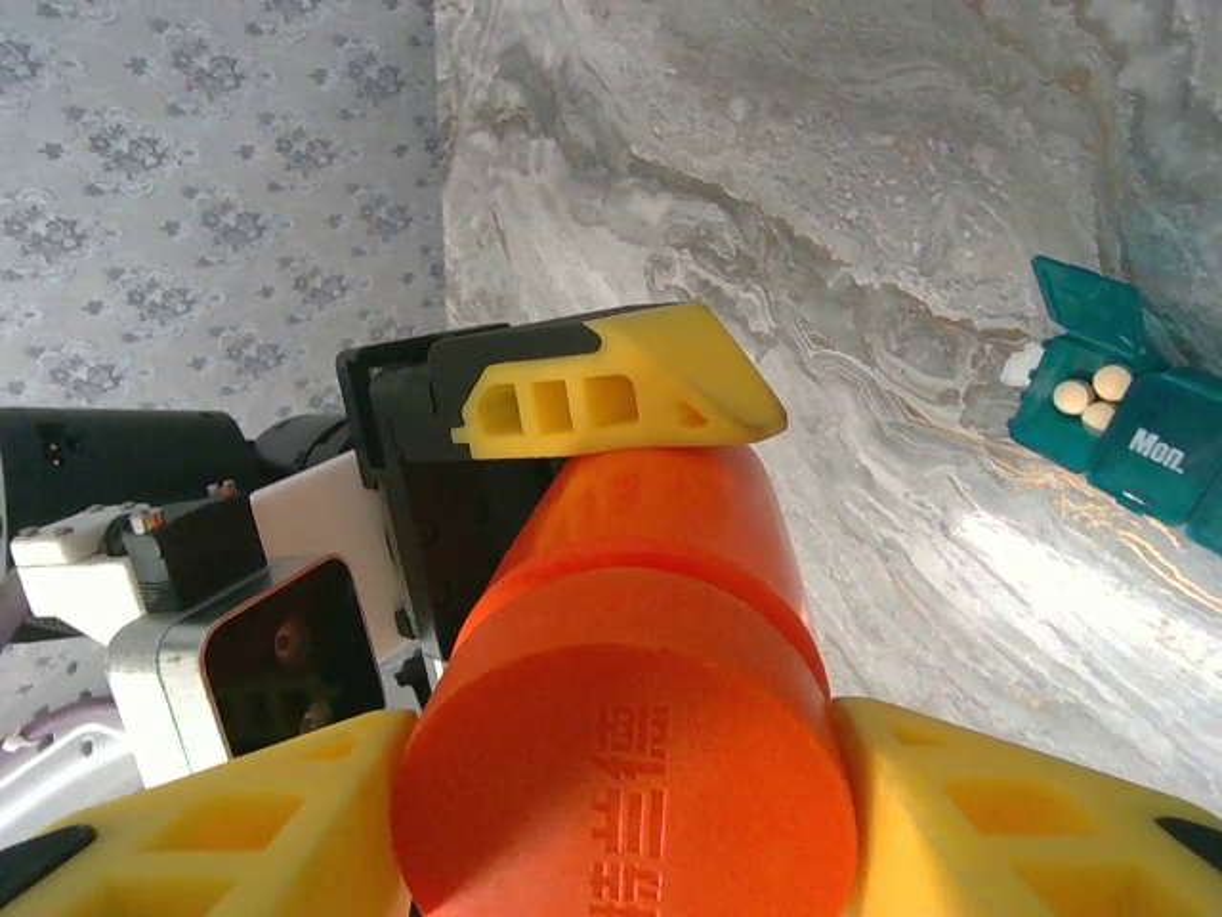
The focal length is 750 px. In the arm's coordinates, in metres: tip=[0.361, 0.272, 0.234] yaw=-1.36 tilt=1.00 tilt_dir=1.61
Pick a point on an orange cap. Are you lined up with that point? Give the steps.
Orange cap: pixel (621, 749)
Going straight down, the gripper lands at: (622, 741)
Error right in the image ≈ 0.013 m
Error up in the image ≈ 0.012 m
Image right, in the arm's axes = (cos(yaw), sin(yaw)) = (cos(-1.36), sin(-1.36)) = (0.209, -0.978)
Image up, in the arm's axes = (-sin(yaw), cos(yaw)) = (0.978, 0.209)
Move = error right × image right + error up × image up = 0.013 × (0.209, -0.978) + 0.012 × (0.978, 0.209) = (0.014, -0.010) m
New position = tip + move = (0.361, 0.272) + (0.014, -0.010) = (0.375, 0.262) m
Distance to move = √(0.014² + (-0.010)²) = 0.017 m
Lined up (within 0.02 m)? 0.017 < 0.02, so yes
